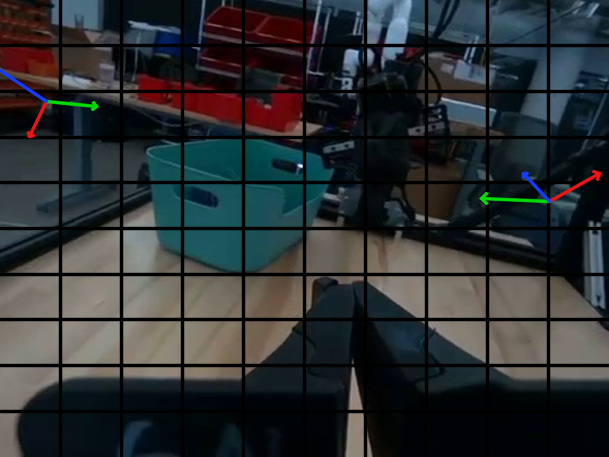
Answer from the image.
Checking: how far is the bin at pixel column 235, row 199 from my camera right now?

18 inches.

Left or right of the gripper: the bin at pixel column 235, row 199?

Left.

